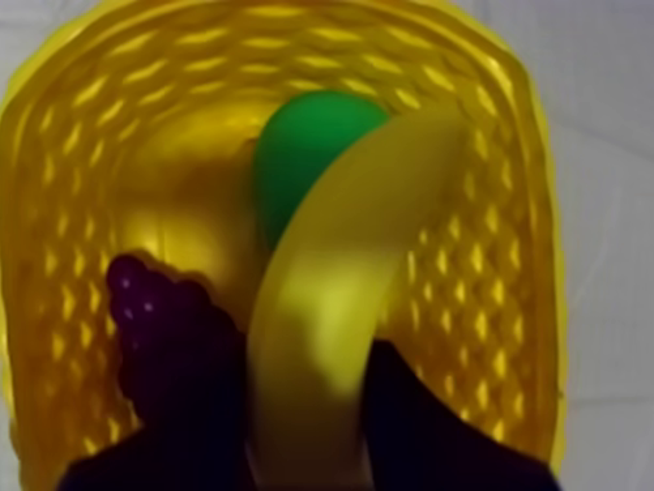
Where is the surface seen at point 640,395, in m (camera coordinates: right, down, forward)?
(0.214, 0.102, 0.288)

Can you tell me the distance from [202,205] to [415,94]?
0.10 meters

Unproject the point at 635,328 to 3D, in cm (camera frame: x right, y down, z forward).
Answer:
(20.3, 5.5, 28.8)

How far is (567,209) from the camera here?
0.917ft

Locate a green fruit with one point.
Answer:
[310, 142]

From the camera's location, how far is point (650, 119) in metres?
0.30

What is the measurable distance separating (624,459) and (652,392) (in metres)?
0.05

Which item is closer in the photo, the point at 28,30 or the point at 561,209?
the point at 28,30

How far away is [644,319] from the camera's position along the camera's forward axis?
0.29 m

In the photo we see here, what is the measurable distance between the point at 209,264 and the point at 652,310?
0.934ft

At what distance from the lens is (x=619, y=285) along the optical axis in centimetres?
28.6

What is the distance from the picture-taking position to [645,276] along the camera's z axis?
0.957ft

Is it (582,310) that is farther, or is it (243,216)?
(582,310)

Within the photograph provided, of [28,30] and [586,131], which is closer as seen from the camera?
[28,30]

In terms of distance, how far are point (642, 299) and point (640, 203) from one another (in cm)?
6.5

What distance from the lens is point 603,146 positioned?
0.29 m

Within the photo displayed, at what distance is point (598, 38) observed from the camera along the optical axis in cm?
29.5

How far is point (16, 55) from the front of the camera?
214 millimetres
